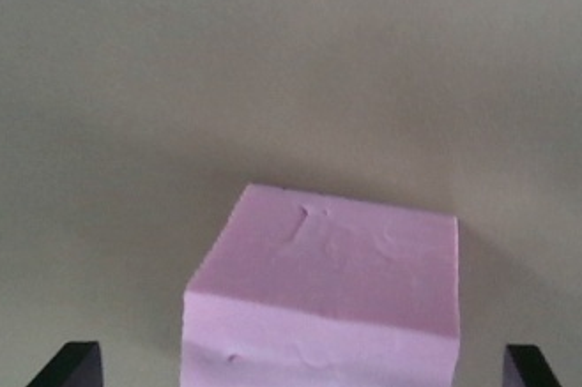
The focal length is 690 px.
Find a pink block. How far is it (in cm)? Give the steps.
Location: (322, 333)
Edges: (183, 333), (449, 381)
Span in the image = sqrt((449 - 183)**2 + (381 - 333)**2) = 270 px
Real span ~ 5.9 cm
Distance = focal length * real span / span in the image = 690 * 5.9 / 270 = 15.1 cm
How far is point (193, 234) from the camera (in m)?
0.212
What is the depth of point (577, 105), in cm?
18.5
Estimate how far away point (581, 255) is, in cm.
19.9
